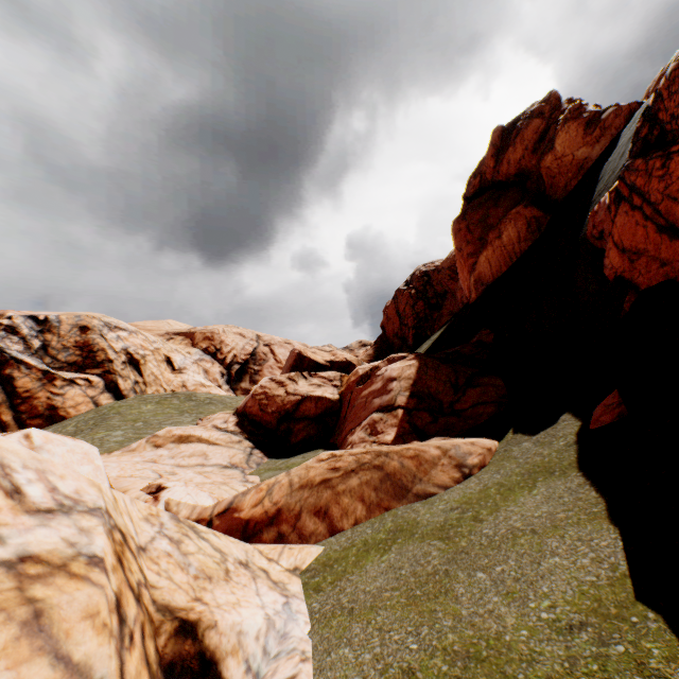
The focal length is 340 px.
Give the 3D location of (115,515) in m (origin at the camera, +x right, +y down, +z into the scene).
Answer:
(-2.35, 1.84, 3.55)

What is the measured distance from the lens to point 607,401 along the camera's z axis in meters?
7.40

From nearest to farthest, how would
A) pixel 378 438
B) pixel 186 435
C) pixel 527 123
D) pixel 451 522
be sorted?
1. pixel 451 522
2. pixel 378 438
3. pixel 186 435
4. pixel 527 123

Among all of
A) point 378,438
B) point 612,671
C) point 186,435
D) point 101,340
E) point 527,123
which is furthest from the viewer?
point 101,340

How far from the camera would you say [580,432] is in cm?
733

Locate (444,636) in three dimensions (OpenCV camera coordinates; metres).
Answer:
(1.23, 3.49, 3.99)

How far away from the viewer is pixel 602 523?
4895 millimetres

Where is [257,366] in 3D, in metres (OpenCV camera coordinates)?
(-16.36, 5.38, 67.56)

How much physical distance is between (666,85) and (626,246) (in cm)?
321

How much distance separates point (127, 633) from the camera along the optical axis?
8.75 ft

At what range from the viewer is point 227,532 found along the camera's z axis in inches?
304

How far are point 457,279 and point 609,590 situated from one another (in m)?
37.7

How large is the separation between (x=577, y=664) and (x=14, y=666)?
14.8 ft

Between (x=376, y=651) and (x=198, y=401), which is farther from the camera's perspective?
(x=198, y=401)

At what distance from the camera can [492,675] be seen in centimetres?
337

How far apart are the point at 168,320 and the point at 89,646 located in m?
75.5

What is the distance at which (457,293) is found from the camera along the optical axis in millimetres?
36594

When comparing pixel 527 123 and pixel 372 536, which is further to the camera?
pixel 527 123

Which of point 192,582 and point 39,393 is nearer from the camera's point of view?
point 192,582

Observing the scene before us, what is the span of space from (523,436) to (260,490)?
22.2 ft

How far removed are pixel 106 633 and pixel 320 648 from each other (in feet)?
10.4

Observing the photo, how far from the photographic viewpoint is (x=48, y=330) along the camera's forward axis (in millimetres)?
37500

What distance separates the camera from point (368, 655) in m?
4.05
